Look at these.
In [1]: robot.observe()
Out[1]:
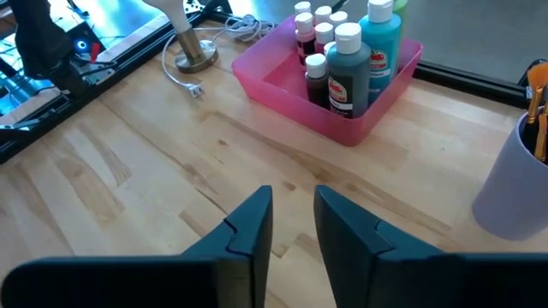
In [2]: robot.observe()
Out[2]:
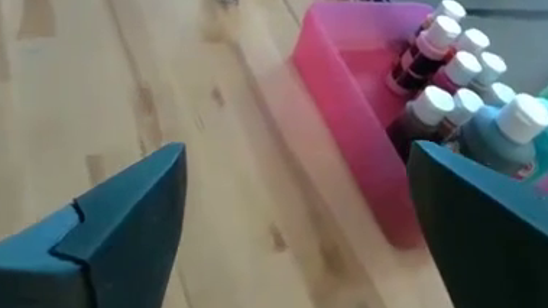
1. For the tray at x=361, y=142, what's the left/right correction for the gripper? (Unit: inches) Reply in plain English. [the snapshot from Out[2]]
Seen from the wrist camera, the tray at x=361, y=142 is offset from the fingertips by 3.0 inches to the right.
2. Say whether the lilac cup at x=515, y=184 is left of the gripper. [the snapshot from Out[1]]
no
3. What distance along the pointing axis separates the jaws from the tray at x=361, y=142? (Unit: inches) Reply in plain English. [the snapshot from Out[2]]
Projected onto the approach axis, the distance from the fingertips to the tray at x=361, y=142 comes to 11.0 inches.
